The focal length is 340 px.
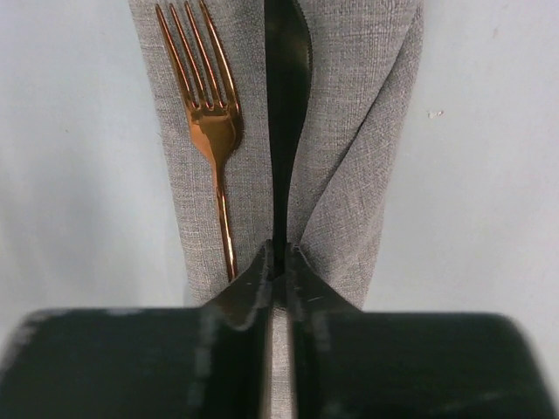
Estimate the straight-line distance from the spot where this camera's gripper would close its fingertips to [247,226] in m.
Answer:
0.027

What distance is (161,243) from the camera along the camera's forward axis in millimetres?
189

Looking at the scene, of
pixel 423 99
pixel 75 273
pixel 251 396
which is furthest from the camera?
pixel 75 273

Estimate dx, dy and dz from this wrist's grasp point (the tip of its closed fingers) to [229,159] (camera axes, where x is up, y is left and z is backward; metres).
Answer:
(0.040, 0.023, -0.004)

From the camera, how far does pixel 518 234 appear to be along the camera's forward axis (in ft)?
0.571

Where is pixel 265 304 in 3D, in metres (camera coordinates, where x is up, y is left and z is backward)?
(-0.024, 0.005, -0.088)

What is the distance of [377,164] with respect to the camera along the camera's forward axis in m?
0.132

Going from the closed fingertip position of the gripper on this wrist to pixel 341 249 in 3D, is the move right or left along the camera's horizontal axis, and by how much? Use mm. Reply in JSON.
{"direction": "right", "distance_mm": 26}

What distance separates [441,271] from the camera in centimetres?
18.6

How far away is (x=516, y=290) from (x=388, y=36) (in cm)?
16.0

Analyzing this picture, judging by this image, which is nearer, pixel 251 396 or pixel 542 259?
pixel 251 396

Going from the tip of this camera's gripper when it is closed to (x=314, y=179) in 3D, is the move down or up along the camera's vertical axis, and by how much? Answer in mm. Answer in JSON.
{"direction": "up", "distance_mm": 30}

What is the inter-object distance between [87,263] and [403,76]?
192mm

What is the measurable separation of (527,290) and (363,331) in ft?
0.670

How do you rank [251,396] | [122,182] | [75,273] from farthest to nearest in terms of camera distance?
[75,273] → [122,182] → [251,396]

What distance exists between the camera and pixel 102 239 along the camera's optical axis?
19.1 centimetres

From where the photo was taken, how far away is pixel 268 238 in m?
0.167

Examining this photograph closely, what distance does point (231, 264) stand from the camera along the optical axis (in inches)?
6.85

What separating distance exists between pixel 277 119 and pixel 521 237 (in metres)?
0.143

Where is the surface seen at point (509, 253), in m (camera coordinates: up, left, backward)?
(-0.022, -0.120, -0.179)

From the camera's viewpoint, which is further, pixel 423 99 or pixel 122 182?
pixel 122 182

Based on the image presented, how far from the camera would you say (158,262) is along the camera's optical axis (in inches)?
7.68

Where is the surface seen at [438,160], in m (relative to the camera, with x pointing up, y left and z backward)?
(0.024, -0.073, -0.160)

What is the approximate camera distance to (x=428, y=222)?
6.85 inches

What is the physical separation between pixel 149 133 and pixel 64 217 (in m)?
0.073

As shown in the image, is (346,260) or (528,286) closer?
(346,260)

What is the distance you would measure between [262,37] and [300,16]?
0.021 m
